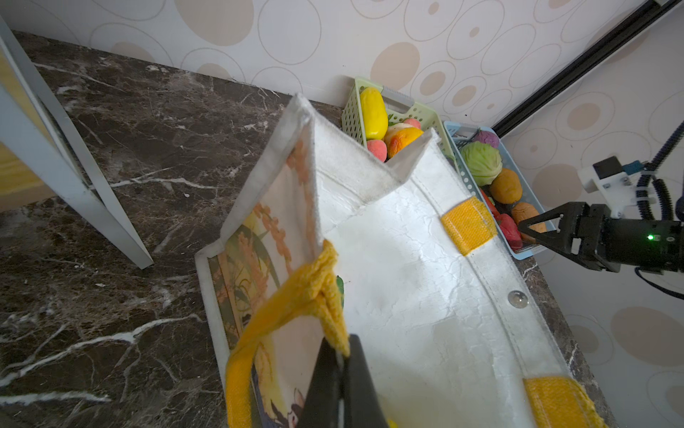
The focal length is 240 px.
the yellow handle strap at (307, 295) left-right relation to gripper ... left
